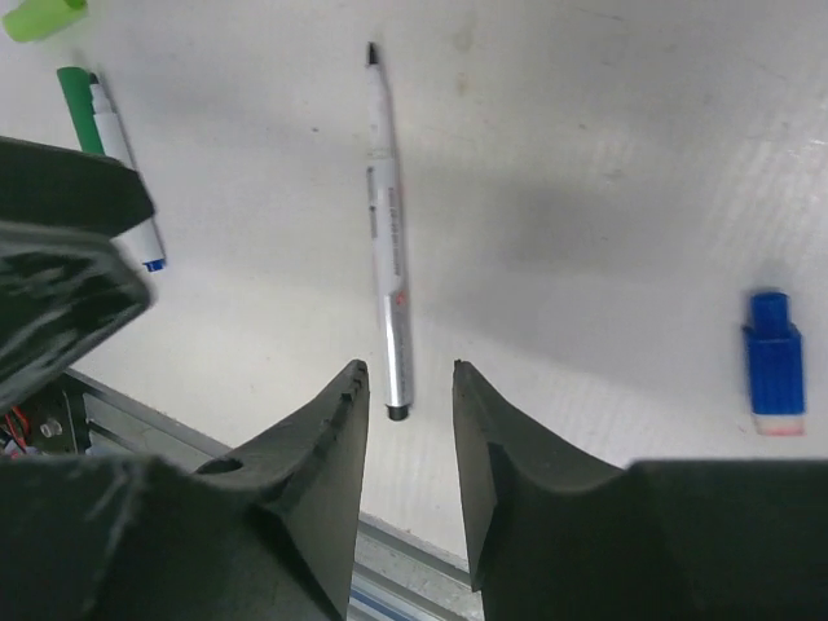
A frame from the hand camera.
Query: how far sideways is the blue cap located at (x=771, y=339) from the tool tip
Result: right: 9.8 cm
